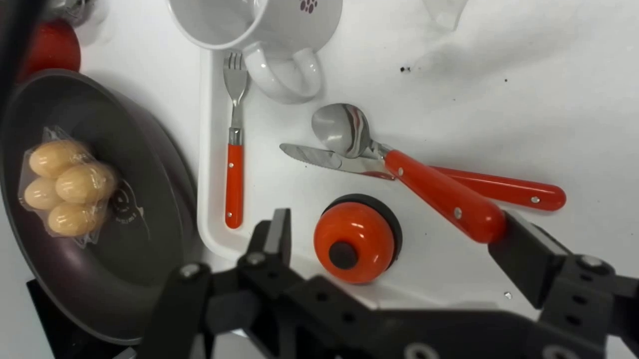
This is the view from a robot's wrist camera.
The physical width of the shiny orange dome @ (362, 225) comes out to 6 centimeters.
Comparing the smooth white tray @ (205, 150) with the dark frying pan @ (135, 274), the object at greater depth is the dark frying pan.
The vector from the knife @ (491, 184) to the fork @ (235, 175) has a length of 23 centimeters.
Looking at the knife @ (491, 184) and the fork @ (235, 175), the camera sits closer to the knife.
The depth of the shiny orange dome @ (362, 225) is 27 centimeters.
